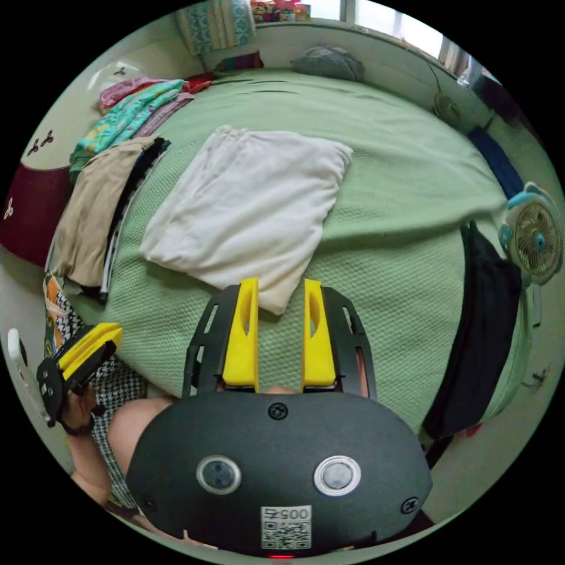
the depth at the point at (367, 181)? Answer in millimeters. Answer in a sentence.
The range from the camera to the point at (367, 181) is 217 millimeters.
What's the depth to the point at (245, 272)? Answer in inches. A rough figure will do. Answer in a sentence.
The distance between the lens and the point at (245, 272) is 7 inches.
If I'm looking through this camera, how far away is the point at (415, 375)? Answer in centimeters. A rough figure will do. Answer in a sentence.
The camera is separated from the point at (415, 375) by 16 centimeters.
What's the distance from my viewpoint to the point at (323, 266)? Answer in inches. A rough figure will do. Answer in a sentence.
Measured from the camera, the point at (323, 266) is 8 inches away.
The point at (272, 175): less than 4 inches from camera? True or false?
false
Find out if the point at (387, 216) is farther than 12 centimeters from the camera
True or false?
true
